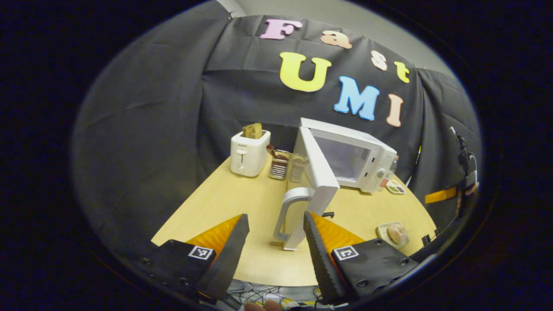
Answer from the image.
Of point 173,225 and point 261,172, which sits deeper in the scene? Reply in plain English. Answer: It would be point 261,172.
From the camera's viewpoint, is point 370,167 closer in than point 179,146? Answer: yes
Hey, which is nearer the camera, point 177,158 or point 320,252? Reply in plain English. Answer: Going with point 320,252.
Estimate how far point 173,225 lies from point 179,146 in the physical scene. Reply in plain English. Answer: Just about 56.5 cm.
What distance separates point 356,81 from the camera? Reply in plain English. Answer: Estimated at 73.1 cm.
